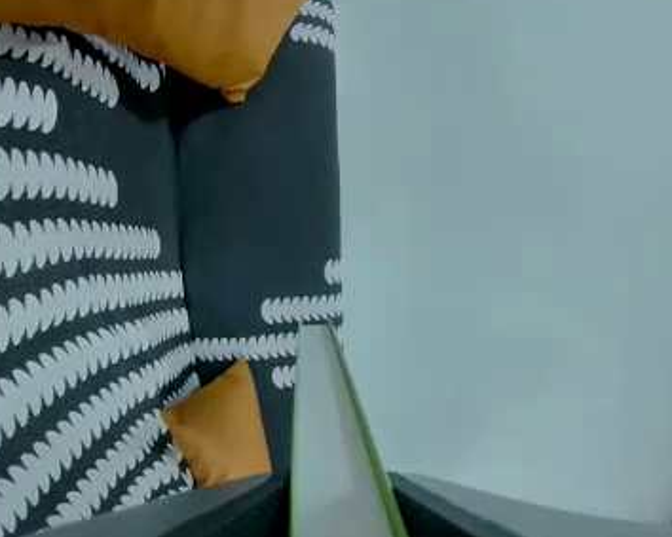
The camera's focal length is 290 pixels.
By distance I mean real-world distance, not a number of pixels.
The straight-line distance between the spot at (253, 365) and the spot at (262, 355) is 2.6 cm.
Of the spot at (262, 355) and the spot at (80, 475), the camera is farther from the spot at (262, 355).
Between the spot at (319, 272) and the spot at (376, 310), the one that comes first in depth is the spot at (319, 272).
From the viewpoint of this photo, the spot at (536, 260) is 55.7 cm away.
